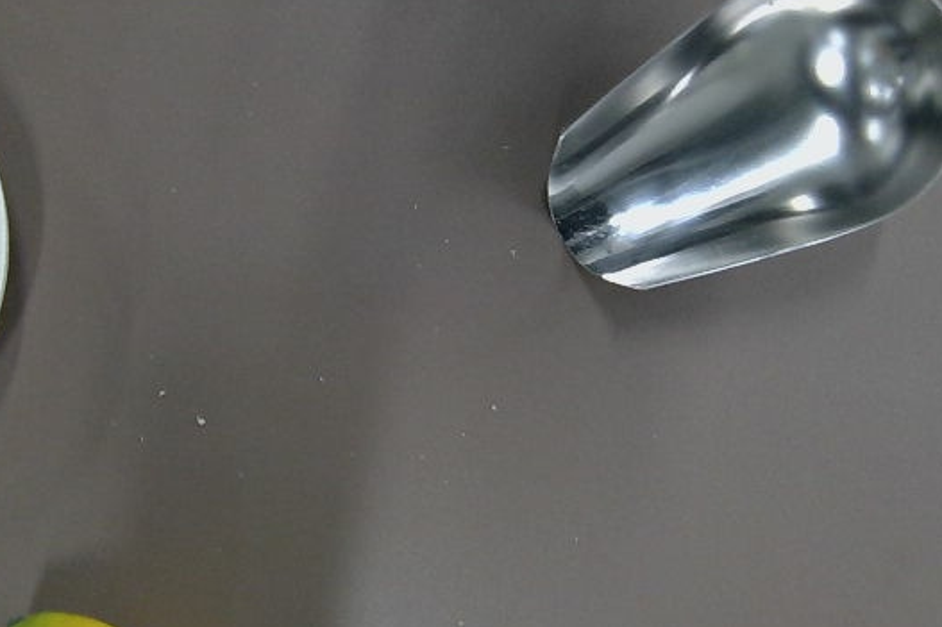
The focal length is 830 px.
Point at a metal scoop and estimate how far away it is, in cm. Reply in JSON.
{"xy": [803, 113], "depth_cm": 30.6}
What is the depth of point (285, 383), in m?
0.335
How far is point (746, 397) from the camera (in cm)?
33.1
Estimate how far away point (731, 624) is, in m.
0.329
